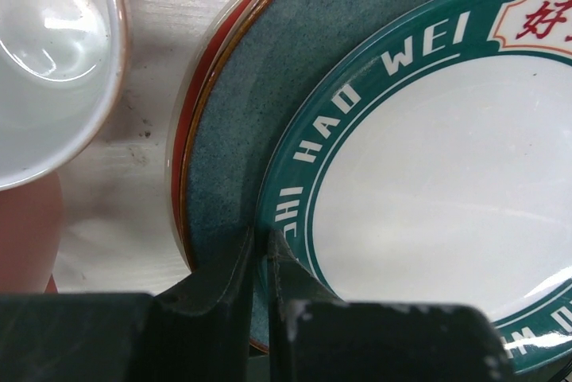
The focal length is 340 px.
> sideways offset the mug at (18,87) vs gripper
left: 4.0 inches
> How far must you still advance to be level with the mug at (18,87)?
~1.6 inches
